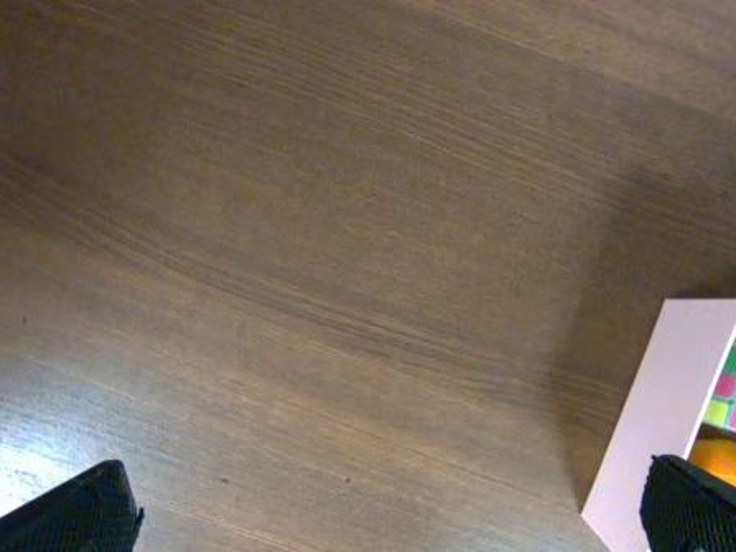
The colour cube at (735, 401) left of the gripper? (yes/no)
No

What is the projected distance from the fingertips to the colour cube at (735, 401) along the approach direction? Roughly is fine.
Approx. 23 centimetres

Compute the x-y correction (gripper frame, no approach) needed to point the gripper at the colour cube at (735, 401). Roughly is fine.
23 centimetres right, 15 centimetres down

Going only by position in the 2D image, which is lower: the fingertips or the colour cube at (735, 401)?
The fingertips

